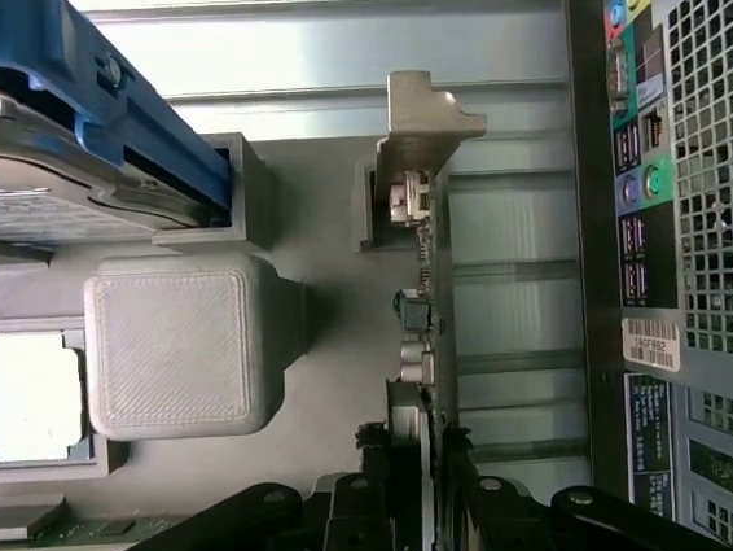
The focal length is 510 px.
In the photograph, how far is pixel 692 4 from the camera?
0.16 metres

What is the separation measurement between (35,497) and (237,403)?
193 millimetres

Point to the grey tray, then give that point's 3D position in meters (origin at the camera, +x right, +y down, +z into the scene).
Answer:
(316, 412), at (-0.021, 0.058, 0.214)

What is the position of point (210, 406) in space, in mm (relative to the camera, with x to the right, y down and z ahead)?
(-23, 20, 76)

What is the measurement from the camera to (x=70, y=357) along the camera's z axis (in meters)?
0.20

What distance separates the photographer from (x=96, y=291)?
0.253 ft

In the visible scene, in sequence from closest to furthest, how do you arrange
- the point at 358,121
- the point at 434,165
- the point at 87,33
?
the point at 87,33 → the point at 434,165 → the point at 358,121

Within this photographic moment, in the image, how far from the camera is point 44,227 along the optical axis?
166mm

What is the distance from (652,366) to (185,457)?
18.9 centimetres

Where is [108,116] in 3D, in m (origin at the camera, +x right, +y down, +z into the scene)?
(-0.047, -0.029, 0.094)

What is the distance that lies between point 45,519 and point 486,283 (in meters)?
0.20

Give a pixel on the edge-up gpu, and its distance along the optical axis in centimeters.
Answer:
(420, 324), 15.2 centimeters

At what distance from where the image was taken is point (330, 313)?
0.22m

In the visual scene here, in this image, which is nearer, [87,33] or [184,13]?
[87,33]

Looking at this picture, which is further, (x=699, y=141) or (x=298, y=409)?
(x=298, y=409)

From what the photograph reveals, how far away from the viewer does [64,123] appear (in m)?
0.09

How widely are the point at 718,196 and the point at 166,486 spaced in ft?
0.75

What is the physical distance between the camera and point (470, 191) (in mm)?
223

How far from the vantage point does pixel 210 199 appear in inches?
6.40
